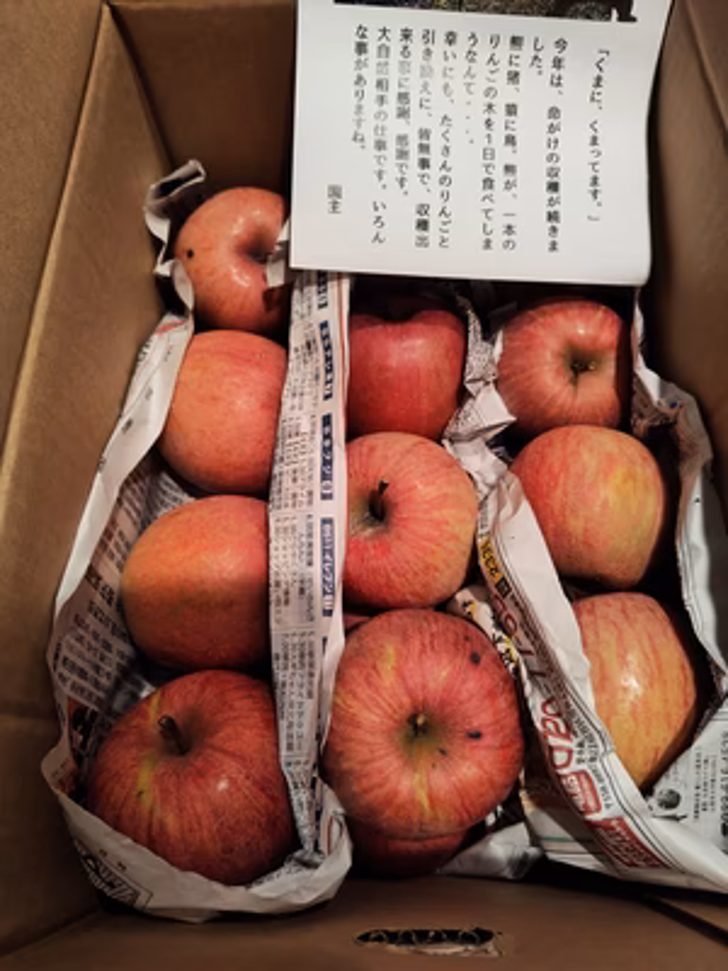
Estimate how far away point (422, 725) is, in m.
0.252
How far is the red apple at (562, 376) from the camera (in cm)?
40.6
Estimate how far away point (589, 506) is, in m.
0.312
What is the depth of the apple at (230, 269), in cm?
41.9
